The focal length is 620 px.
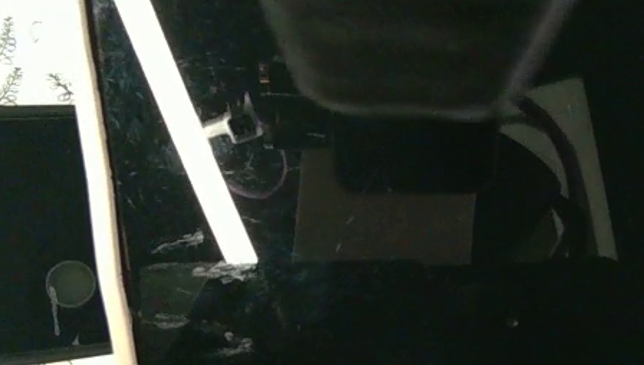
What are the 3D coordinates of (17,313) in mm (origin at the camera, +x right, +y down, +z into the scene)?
(-87, 38, 186)

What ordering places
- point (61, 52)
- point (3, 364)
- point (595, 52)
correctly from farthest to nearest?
point (61, 52), point (3, 364), point (595, 52)

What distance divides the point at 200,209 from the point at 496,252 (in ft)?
0.12

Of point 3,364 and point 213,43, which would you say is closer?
point 213,43

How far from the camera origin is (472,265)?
0.08 m

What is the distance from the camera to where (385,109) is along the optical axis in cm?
7.9

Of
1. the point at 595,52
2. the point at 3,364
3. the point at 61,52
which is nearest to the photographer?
the point at 595,52

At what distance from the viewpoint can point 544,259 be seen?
76 mm

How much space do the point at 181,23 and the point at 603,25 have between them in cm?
5.1

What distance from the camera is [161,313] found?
0.08 m

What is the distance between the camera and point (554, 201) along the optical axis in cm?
7.6

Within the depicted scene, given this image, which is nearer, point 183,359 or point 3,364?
point 183,359

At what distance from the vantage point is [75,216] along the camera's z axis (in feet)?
0.63

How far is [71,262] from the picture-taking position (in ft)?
0.63

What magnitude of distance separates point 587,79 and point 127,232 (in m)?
0.06

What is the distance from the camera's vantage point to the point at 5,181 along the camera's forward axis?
19.0 centimetres

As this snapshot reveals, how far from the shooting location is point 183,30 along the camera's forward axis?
0.255 ft

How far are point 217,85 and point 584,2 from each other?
46 mm

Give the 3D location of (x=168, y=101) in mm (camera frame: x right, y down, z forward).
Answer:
(-18, -10, 79)

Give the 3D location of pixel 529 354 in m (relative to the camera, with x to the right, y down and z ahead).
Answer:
(0.027, 0.022, 0.077)

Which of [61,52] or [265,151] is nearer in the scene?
[265,151]

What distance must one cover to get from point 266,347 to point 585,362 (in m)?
0.04

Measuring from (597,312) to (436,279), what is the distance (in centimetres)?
2.1
